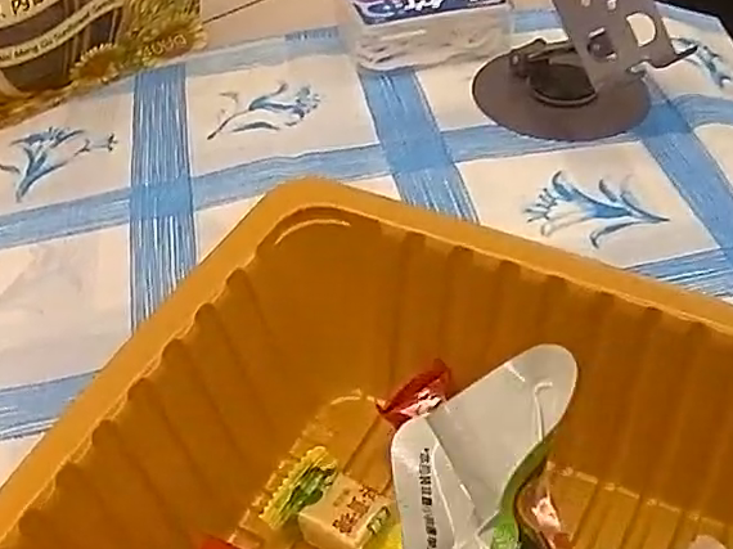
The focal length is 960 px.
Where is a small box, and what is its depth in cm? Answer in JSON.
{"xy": [428, 18], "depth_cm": 46.3}
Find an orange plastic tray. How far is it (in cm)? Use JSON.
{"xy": [706, 408], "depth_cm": 28.7}
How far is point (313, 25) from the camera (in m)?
0.513
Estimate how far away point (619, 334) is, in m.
0.286
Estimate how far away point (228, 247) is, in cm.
28.7
